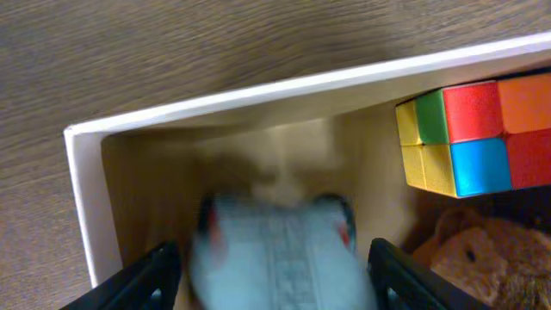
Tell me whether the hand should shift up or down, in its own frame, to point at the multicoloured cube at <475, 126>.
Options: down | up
up
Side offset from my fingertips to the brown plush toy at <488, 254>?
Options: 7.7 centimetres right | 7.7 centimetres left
7.7 centimetres right
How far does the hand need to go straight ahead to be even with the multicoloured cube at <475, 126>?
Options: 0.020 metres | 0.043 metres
0.043 metres
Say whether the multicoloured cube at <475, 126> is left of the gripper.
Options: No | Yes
No
